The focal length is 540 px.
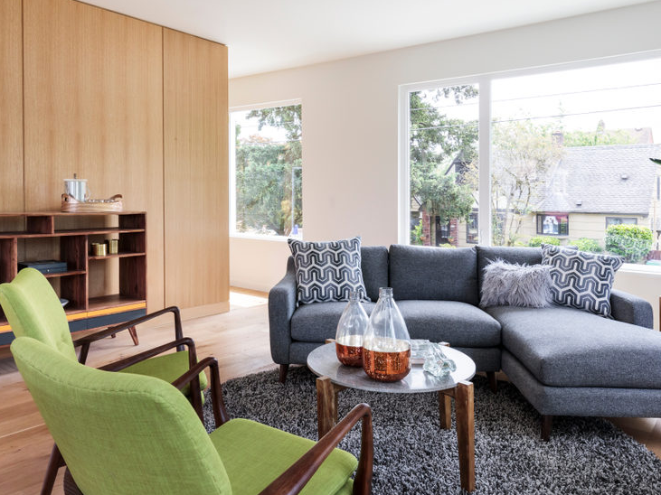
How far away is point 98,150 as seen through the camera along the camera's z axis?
14.6 ft

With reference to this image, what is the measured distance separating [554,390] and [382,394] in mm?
980

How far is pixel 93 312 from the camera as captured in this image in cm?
398

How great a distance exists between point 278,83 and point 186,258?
8.75 feet

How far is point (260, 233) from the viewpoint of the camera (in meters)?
7.14

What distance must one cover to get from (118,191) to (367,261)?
89.0 inches

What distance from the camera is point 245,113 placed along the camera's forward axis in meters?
7.14

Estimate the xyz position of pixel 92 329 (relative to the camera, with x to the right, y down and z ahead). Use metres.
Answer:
(-1.88, 0.64, 4.20)

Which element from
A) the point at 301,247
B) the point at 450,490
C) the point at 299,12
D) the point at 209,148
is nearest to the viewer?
the point at 450,490

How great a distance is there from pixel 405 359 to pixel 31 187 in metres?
3.33

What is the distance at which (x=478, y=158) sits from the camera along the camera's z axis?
5.29 m

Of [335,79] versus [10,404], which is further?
[335,79]

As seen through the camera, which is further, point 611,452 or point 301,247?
point 301,247

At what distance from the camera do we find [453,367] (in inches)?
90.4

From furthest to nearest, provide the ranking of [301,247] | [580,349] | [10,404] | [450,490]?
[301,247]
[10,404]
[580,349]
[450,490]

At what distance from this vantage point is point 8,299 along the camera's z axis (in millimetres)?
1559

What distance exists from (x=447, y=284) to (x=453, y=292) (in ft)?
0.22

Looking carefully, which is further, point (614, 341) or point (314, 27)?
point (314, 27)

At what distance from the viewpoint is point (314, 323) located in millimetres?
3360

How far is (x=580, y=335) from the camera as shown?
9.06ft

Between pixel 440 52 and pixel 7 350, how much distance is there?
15.3 ft

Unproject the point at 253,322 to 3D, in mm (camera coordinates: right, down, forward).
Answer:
(-739, 714, 5139)

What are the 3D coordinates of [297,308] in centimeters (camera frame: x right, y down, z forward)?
(-22, 41, 360)
